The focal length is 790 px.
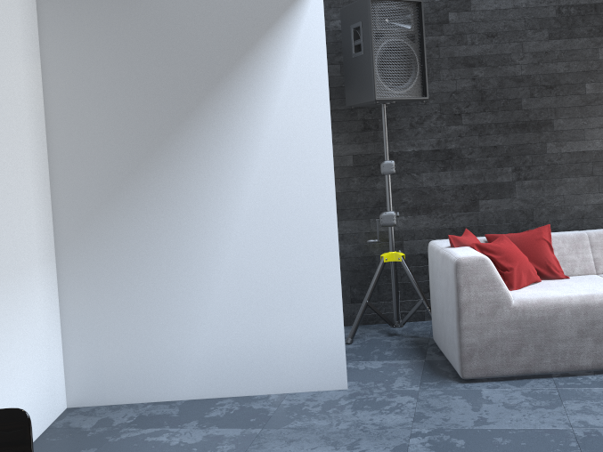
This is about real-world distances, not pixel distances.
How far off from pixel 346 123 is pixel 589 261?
1.97 meters

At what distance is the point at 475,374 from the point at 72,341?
85.2 inches

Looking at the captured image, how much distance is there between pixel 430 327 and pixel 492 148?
4.59 feet

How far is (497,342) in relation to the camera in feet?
13.9

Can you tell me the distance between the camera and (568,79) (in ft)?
18.9

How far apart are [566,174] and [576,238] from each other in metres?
1.02

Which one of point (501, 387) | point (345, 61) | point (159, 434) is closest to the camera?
point (159, 434)

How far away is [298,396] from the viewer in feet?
13.9

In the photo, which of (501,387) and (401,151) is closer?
(501,387)

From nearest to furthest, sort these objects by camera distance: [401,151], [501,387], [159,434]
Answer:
[159,434]
[501,387]
[401,151]

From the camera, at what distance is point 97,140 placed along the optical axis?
4209mm

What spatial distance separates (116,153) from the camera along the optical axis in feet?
13.8

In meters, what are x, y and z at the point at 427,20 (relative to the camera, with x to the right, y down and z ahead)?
(0.92, -1.51, 5.73)

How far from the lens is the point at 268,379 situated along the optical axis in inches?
170

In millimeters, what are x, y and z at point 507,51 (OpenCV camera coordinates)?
(1518, -1290, 5746)

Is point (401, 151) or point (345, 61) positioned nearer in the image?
point (345, 61)

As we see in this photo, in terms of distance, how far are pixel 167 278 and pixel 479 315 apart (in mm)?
1681

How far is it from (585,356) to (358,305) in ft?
6.58

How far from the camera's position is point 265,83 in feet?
13.7

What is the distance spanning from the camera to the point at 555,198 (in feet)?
19.1

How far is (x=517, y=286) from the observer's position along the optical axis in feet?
14.7

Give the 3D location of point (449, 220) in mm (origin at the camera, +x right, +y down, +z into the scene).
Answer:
(1098, -44, 5847)
